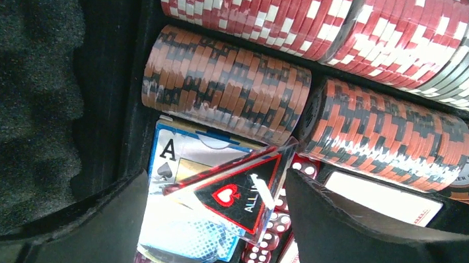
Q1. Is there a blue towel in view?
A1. no

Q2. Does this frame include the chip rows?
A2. yes

